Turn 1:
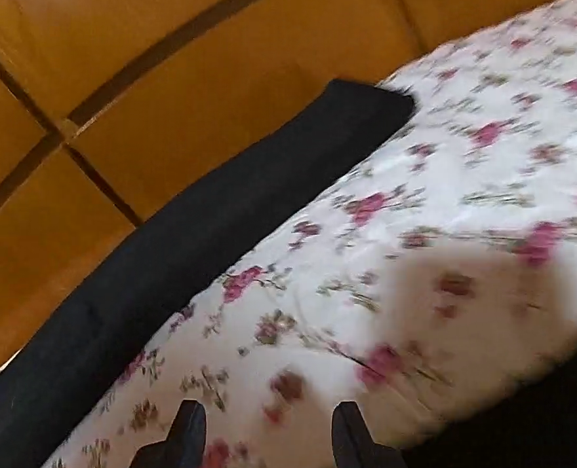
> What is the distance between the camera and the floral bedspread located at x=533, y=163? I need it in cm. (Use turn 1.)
The camera sees the floral bedspread located at x=533, y=163 at a depth of 19.0 centimetres.
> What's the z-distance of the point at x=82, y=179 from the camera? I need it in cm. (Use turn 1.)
The estimated depth of the point at x=82, y=179 from the camera is 37.2 centimetres.
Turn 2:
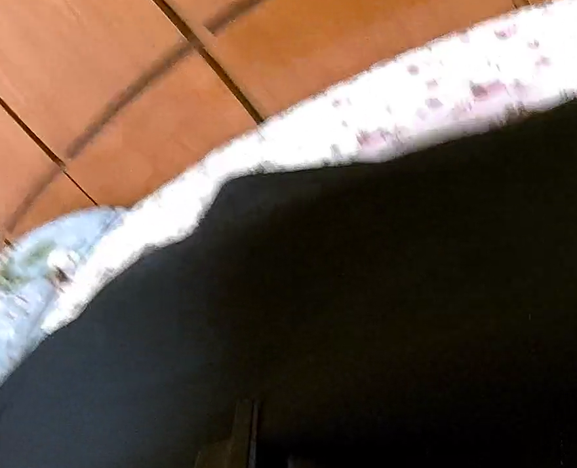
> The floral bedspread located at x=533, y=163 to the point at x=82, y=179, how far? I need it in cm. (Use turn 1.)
The straight-line distance between the floral bedspread located at x=533, y=163 and the point at x=82, y=179 is 38.7 centimetres.
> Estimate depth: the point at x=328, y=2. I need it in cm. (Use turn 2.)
The distance from the camera to the point at x=328, y=2 is 41.6 centimetres.
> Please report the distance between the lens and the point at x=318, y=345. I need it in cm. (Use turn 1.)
The distance from the camera to the point at x=318, y=345 is 17.3 centimetres.
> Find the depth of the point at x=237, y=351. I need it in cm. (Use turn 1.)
Judging by eye, the point at x=237, y=351 is 19.6 centimetres from the camera.
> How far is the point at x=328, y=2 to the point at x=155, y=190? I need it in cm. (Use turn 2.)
As the crow flies, the point at x=328, y=2 to the point at x=155, y=190 is 41.6 centimetres.
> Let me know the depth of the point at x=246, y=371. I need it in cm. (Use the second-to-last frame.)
Along the camera's viewing axis, the point at x=246, y=371 is 18.2 centimetres out.
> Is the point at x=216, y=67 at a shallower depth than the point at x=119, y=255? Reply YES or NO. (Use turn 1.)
NO
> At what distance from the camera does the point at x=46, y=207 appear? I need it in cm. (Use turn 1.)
The range from the camera to the point at x=46, y=207 is 37.2 centimetres.
